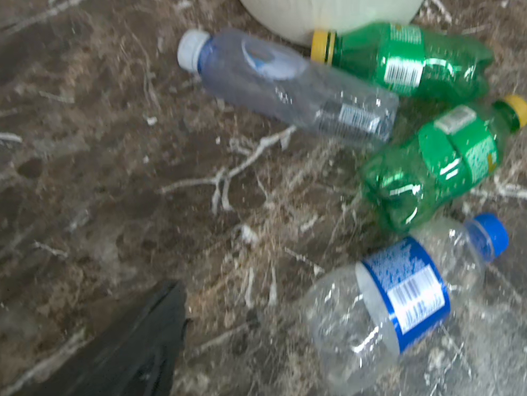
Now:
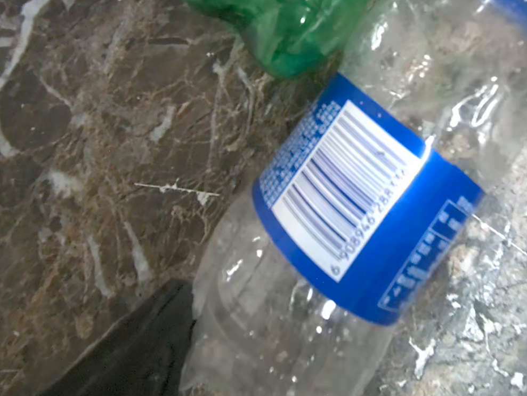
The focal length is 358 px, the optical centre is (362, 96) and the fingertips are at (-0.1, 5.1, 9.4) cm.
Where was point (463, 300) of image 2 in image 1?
[432, 380]
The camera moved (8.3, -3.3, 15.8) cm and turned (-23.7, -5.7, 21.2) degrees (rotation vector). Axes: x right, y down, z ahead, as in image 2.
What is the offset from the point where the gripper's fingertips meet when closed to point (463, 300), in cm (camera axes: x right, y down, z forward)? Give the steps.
Match in image 1: (432, 380)
Lens distortion: small, but non-square pixels can throw off triangulation
Depth by eye ~ 13.7 cm
Right of the camera ~ 3.9 cm
Down from the camera ~ 7.3 cm
From the fingertips = (right, down, depth) - fingertips = (3.9, 7.3, 13.7) - (-0.1, 5.1, 9.4) = (4.0, 2.2, 4.3) cm
Would closing now pinch that exact spot? no
